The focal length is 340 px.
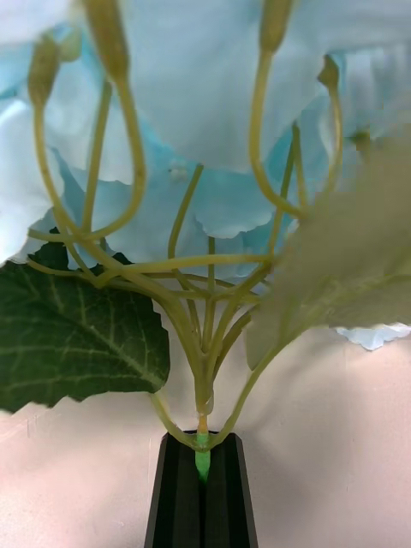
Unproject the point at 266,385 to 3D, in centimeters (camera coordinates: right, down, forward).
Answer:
(2.2, 3.9, 11.6)

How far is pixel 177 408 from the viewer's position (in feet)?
0.368

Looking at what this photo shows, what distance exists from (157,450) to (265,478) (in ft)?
0.120

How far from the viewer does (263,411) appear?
114 millimetres

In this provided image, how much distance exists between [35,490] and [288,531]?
0.082 m

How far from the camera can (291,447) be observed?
4.44 inches

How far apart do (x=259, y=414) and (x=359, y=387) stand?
38 millimetres

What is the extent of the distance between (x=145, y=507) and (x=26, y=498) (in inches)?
1.45

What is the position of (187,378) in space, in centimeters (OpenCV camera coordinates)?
(-0.5, 3.4, 11.1)

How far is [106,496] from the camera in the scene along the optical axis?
0.105 meters

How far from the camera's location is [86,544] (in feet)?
0.337

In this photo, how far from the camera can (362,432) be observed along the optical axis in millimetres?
116

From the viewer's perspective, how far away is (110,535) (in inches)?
4.08

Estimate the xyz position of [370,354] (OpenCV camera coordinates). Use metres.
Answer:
(0.061, 0.029, 0.121)

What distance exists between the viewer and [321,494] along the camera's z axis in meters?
0.111

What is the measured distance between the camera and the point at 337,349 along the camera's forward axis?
12.1cm

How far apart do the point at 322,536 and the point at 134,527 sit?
0.061 m
